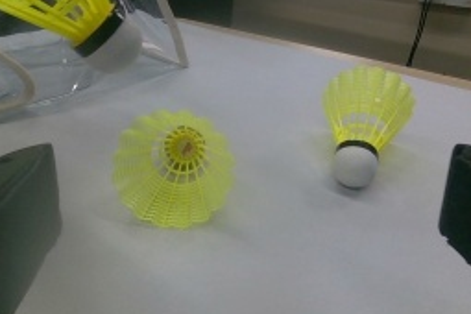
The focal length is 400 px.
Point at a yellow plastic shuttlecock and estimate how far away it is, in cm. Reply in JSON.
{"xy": [172, 157], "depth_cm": 25.1}
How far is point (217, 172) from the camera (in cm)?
22.9
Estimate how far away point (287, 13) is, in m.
1.827
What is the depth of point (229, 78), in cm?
42.5
